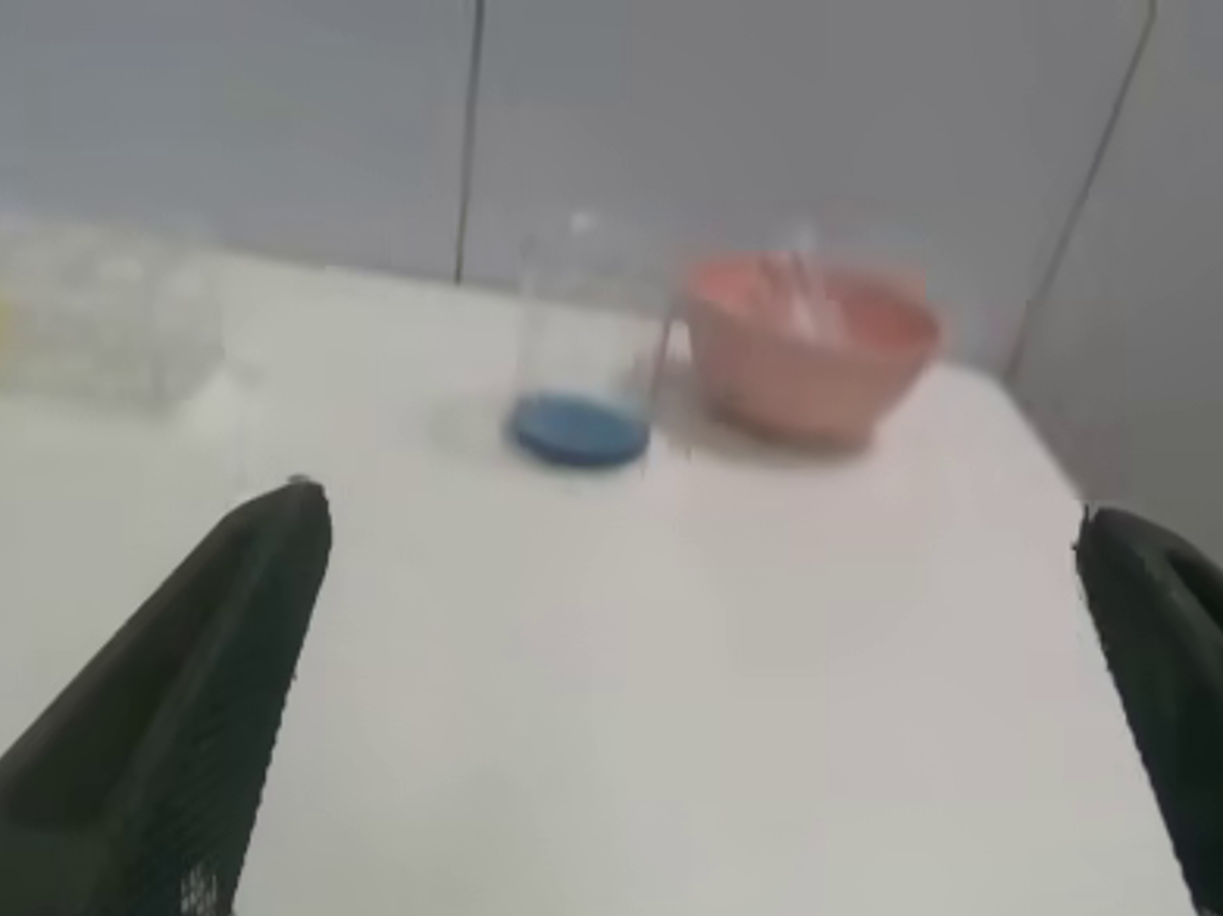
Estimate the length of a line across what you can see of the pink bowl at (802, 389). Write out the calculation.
Real size ≈ 12.4 cm
Edge pixels: (691, 340), (924, 367)
Apparent size = √((924 - 691)² + (367 - 340)²) = 235 px
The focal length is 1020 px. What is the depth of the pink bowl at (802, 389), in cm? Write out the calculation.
Depth = focal length × real size / apparent size = 1020 × 12.4 / 235 = 53.8 cm
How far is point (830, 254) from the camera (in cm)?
68.8
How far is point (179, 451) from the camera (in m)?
0.465
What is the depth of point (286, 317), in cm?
61.4
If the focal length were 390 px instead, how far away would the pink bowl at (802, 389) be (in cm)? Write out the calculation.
Depth = focal length × real size / apparent size = 390 × 12.4 / 235 = 20.6 cm
